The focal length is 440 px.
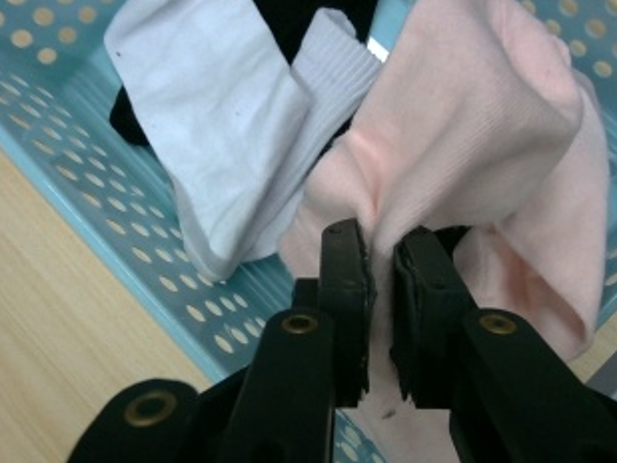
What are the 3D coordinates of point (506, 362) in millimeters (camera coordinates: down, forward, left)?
(18, 59, -28)

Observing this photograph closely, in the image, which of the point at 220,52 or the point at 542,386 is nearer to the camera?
the point at 542,386

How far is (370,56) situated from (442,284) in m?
0.14

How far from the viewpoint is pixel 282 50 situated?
8.23 inches

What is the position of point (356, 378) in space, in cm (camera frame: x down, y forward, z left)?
(2.7, 7.9, -0.9)

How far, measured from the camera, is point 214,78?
218 millimetres

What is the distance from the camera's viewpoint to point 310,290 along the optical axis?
0.09 m

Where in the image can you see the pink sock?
(502, 120)

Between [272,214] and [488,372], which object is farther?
[272,214]

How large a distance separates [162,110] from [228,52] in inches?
1.74

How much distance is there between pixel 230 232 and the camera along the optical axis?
0.19m

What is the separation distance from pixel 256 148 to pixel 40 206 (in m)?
0.14

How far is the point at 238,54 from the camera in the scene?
217 mm

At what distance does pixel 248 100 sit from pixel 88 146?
8.2 cm

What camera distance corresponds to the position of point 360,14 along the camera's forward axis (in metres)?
0.22

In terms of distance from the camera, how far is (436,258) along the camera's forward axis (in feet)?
0.28

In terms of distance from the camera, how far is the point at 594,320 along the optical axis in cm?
14.8

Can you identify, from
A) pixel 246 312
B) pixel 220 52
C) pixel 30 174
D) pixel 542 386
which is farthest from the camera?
pixel 220 52

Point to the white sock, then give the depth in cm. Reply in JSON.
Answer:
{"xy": [214, 110], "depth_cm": 20.9}
